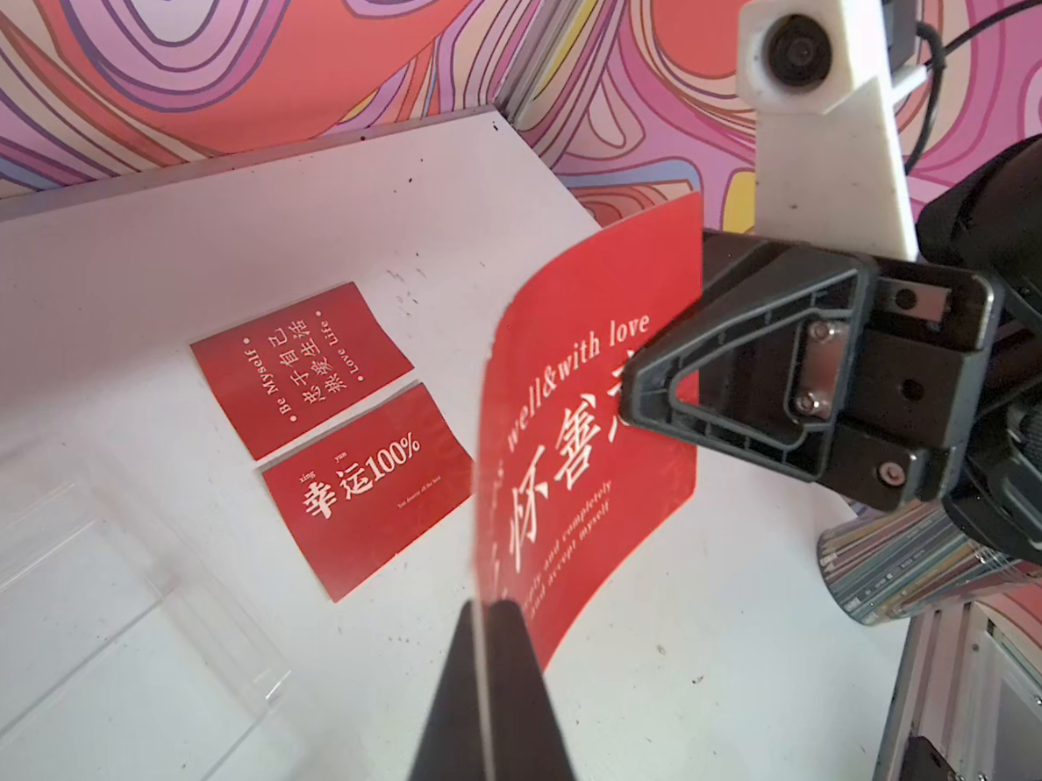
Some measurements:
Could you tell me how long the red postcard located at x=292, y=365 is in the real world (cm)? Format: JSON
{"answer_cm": 14.0}

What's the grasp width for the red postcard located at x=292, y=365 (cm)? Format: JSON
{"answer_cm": 9.2}

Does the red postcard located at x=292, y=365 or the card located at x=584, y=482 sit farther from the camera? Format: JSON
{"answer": "red postcard"}

